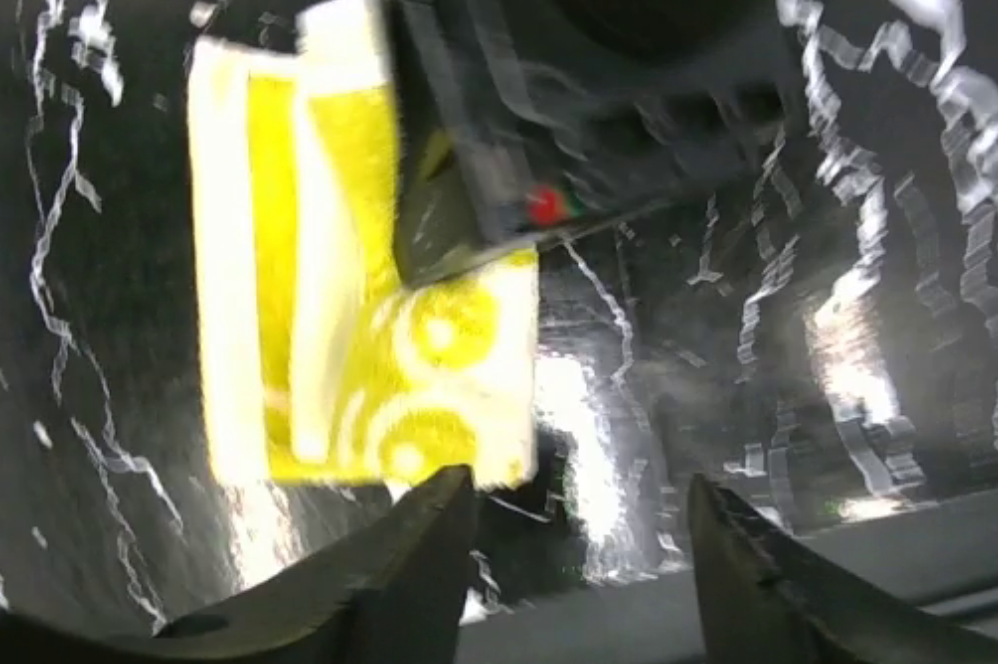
1. The yellow towel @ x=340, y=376: nearer than 20 centimetres to the end effector's fingertips? Answer yes or no.
yes
